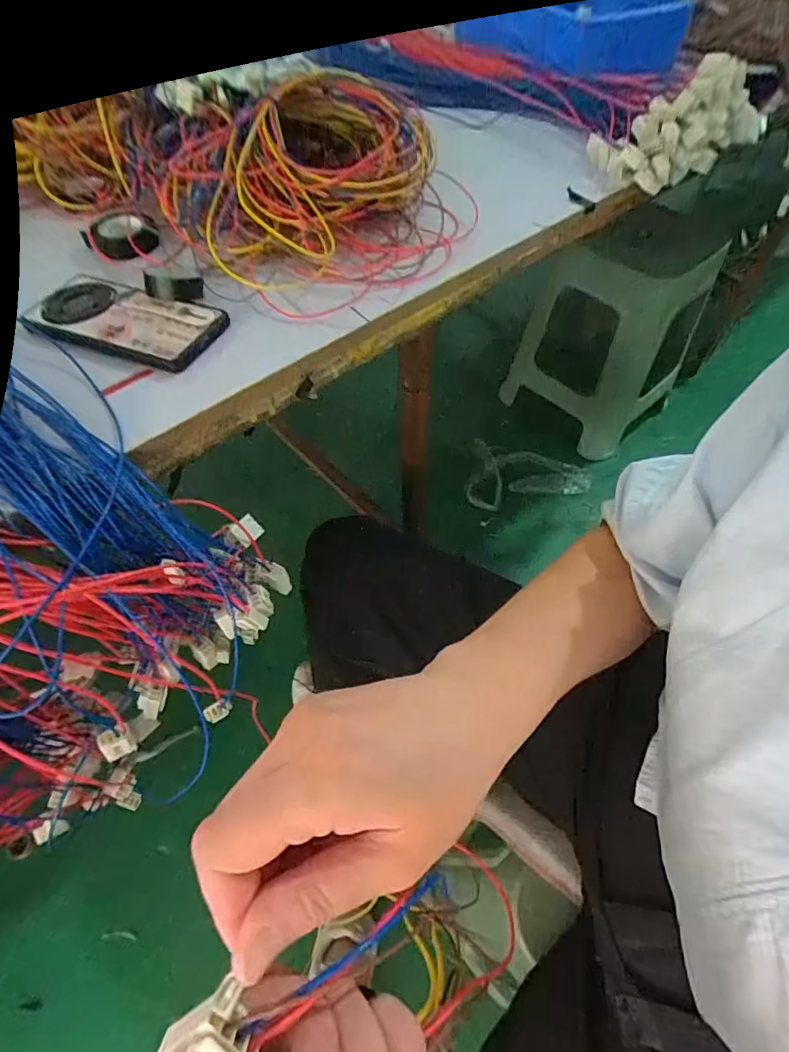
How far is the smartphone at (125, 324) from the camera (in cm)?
43.0
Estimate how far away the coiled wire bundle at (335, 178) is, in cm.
51.1
